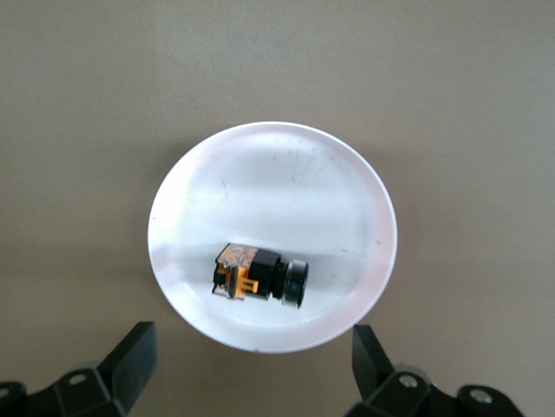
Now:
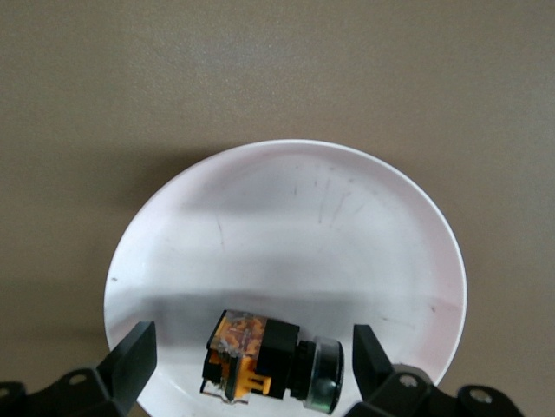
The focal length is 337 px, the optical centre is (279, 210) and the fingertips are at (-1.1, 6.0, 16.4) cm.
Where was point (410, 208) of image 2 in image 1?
[356, 169]
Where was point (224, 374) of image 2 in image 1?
[227, 280]
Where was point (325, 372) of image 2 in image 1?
[294, 279]
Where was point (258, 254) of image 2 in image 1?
[251, 203]
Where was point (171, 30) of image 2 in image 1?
[187, 49]
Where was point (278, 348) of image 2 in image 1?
[263, 263]
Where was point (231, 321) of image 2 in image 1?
[232, 249]
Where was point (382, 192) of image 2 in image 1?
[336, 157]
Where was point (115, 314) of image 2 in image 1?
[156, 243]
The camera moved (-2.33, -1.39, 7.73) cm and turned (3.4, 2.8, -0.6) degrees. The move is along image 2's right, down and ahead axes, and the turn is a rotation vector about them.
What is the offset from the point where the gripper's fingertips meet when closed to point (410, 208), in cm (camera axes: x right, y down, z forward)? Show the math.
Match in image 1: (356, 169)
Lens distortion: small
Without the rotation = (356, 169) rotated by (-3.4, -2.8, 0.6) degrees = (339, 190)
Disparity in x = 339 - 410 = -71 px
Pixels from centre = 339 - 279 = 60 px
Depth = (focal length * move right - pixels from centre * move ahead) / disparity = (337 * (-2.33) - 60 * 7.73) / (-71) = (-785.21 - 463.8) / (-71) = -1249.01 / (-71) = 17.6 cm
Right of the camera = (x - centre x) * depth / focal length = (410 - 279) * 17.6 / 337 = 6.8 cm
Down from the camera = (y - centre y) * depth / focal length = (208 - 210) * 17.6 / 337 = -0.1 cm
From the fingertips = (right, down, depth) - fingertips = (6.8, -0.1, 17.6) - (-1.1, 6.0, 16.4) = (7.9, -6.1, 1.2) cm
Would the fingertips close on that exact spot? no
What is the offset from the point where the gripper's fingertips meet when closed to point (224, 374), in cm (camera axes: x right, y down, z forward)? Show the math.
Match in image 1: (227, 280)
Lens distortion: small
Without the rotation = (227, 280) rotated by (-3.4, -2.8, 0.6) degrees = (208, 301)
Disparity in y = 301 - 374 = -73 px
Pixels from centre = 301 - 210 = 91 px
Depth = (focal length * move down - pixels from centre * move ahead) / disparity = (337 * (-1.39) - 91 * 7.73) / (-73) = (-468.43 - 703.43) / (-73) = -1171.86 / (-73) = 16.1 cm
Right of the camera = (x - centre x) * depth / focal length = (224 - 279) * 16.1 / 337 = -2.6 cm
Down from the camera = (y - centre y) * depth / focal length = (374 - 210) * 16.1 / 337 = 7.8 cm
From the fingertips = (right, down, depth) - fingertips = (-2.6, 7.8, 16.1) - (-1.1, 6.0, 16.4) = (-1.5, 1.8, -0.3) cm
Would the fingertips close on that exact spot? no
